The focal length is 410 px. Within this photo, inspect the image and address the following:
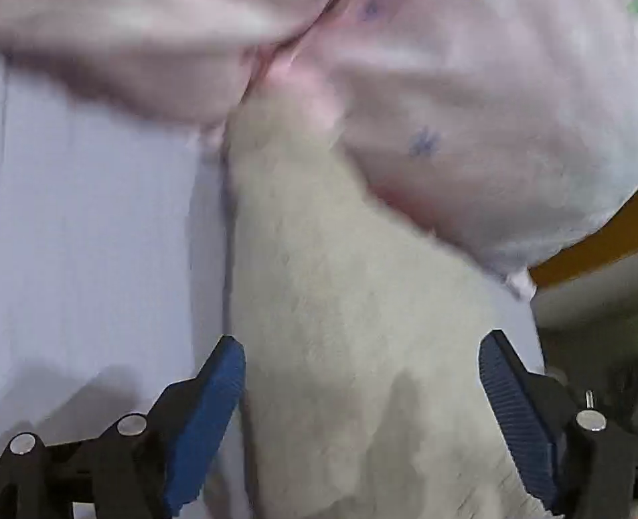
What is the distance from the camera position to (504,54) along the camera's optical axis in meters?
0.208

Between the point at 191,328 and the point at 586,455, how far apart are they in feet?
0.484

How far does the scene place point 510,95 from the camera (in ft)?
0.747

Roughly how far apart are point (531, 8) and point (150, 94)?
220 millimetres

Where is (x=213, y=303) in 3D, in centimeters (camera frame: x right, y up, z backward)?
(-4.7, -1.9, -17.9)

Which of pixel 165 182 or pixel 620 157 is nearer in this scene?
pixel 165 182

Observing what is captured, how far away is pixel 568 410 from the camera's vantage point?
7.8 centimetres

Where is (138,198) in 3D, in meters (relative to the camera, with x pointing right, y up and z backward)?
(-0.078, 0.025, -0.165)

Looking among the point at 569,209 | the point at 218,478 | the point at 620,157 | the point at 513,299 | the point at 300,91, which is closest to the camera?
the point at 218,478

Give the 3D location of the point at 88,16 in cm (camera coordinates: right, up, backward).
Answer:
(-9.5, 9.3, -12.4)

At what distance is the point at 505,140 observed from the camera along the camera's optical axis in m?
0.259

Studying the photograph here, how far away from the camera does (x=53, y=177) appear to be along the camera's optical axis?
139 mm

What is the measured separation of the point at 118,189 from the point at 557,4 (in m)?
0.267

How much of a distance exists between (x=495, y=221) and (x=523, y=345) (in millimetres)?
248

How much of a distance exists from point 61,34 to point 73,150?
0.050 metres

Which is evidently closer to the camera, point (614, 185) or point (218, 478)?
point (218, 478)

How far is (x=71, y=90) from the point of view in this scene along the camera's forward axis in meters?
0.152

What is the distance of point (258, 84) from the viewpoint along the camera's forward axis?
21.1 cm

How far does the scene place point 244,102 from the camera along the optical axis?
0.211 metres

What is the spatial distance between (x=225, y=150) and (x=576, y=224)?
1.239ft

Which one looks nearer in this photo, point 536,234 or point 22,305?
point 22,305

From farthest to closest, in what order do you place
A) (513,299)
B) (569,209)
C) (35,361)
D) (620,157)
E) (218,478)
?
(513,299)
(569,209)
(620,157)
(218,478)
(35,361)

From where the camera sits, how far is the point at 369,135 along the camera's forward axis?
253 millimetres
